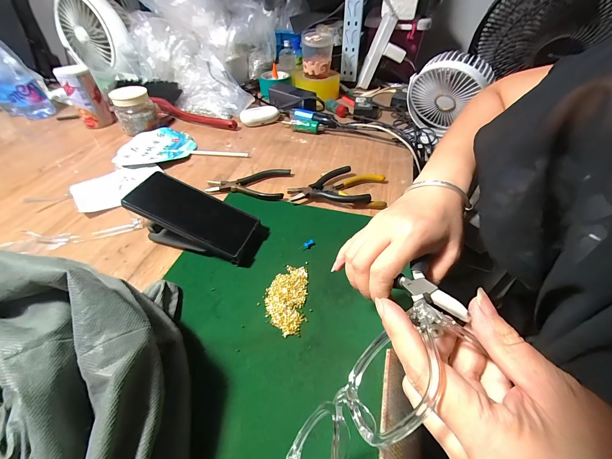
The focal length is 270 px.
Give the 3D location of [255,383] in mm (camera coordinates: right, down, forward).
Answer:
(-48, 148, 257)

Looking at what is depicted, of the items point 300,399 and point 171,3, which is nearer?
point 300,399

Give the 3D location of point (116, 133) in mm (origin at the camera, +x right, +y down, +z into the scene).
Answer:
(-446, -224, 629)

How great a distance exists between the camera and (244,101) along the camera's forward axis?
0.67m

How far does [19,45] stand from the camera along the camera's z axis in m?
1.30

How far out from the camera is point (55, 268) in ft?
0.67

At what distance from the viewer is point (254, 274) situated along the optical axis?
34.6 cm

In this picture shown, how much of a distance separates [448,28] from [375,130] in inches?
27.00

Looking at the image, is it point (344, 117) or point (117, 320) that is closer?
point (117, 320)

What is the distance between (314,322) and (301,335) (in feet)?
0.07

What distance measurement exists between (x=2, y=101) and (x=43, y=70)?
1.14 m

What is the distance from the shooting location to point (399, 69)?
2.583 feet

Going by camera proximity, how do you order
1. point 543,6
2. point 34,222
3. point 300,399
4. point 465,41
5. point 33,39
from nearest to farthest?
point 300,399, point 34,222, point 543,6, point 465,41, point 33,39

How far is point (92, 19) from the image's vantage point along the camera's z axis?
745 mm

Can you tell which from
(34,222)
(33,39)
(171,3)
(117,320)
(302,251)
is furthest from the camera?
(33,39)

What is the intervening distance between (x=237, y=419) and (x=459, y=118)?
0.39 metres

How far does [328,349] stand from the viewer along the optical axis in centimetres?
27.9

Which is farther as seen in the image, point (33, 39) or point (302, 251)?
point (33, 39)

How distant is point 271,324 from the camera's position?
11.74 inches

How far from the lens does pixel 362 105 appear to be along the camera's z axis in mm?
652

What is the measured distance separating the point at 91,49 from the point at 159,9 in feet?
0.75

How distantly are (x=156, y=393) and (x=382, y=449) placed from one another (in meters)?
0.18

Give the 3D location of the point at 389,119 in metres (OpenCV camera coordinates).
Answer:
(0.211, -0.277, 0.675)
